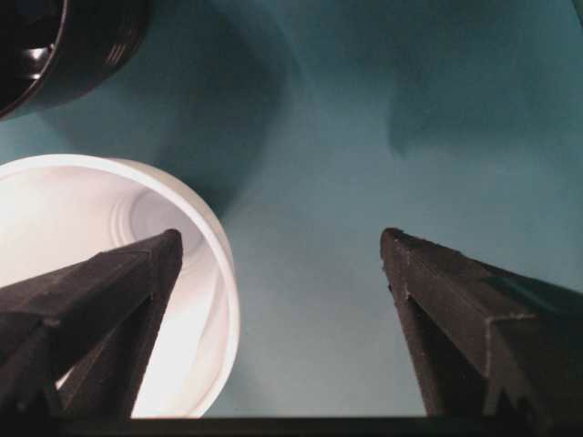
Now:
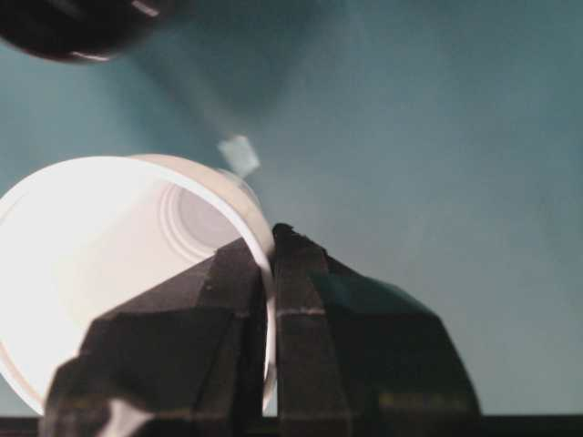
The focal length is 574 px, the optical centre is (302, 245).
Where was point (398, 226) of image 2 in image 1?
[377, 321]
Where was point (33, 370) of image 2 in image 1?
out of view
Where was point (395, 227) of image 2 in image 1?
[374, 322]
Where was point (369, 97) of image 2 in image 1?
[333, 170]
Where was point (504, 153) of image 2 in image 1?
[499, 232]
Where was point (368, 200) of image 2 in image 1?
[339, 292]
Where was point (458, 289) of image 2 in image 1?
hidden
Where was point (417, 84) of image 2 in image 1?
[390, 153]
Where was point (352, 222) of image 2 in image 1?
[321, 318]
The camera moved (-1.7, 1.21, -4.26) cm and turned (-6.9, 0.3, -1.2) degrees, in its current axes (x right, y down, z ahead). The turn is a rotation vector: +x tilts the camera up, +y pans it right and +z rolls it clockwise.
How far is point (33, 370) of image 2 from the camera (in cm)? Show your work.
Match in image 1: out of view, so can't triangulate
Depth by eye ≈ 13.2 cm
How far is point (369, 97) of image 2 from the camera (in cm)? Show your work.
Match in image 1: (333, 170)
Lens distortion: small
With the camera's turn undone = (333, 170) rotated by (6.9, -0.3, 1.2) degrees = (333, 99)
Parallax in x = 333 − 369 = -36 px
Pixels from centre = 333 − 302 = 31 px
Depth = (focal length × move right − pixels from centre × move ahead) / parallax = (574 × (-1.7) − 31 × (-4.26)) / (-36) = (-975.8 − (-132.06)) / (-36) = -843.74 / (-36) = 23.4 cm
